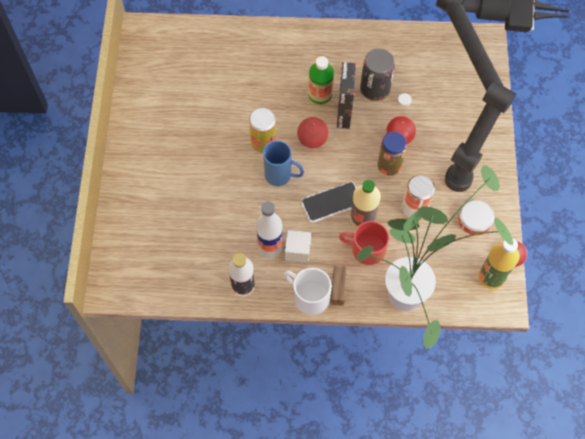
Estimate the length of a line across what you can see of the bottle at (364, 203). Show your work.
Physical size ≈ 6.1 cm
Edge pixels: (353, 201), (378, 206)
Size in the image = √((378 − 353)² + (206 − 201)²) = 25 px
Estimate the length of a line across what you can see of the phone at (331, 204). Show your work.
Physical size ≈ 6.8 cm
Edge pixels: (327, 190), (335, 214)
Size in the image = √((335 − 327)² + (214 − 190)²) = 25 px
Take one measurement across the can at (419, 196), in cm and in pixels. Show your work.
Physical size ≈ 6.3 cm
Edge pixels: (405, 193), (430, 200)
Size in the image = √((430 − 405)² + (200 − 193)²) = 26 px
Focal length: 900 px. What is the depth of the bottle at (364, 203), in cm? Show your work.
Distance from the camera = focal length × physical size / size in the image = 900 × 6.1 / 25 = 219.6 cm
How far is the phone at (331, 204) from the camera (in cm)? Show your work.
Distance from the camera = focal length × physical size / size in the image = 900 × 6.8 / 25 = 244.8 cm
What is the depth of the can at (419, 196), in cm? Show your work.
Distance from the camera = focal length × physical size / size in the image = 900 × 6.3 / 26 = 218.1 cm
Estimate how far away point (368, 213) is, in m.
2.17
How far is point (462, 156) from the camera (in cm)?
218.2
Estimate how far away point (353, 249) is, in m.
2.21
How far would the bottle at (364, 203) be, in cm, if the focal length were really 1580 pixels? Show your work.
Distance from the camera = focal length × physical size / size in the image = 1580 × 6.1 / 25 = 385.5 cm
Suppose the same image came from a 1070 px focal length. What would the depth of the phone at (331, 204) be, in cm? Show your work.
Distance from the camera = focal length × physical size / size in the image = 1070 × 6.8 / 25 = 291.0 cm
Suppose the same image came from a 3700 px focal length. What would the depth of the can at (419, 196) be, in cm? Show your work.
Distance from the camera = focal length × physical size / size in the image = 3700 × 6.3 / 26 = 896.5 cm
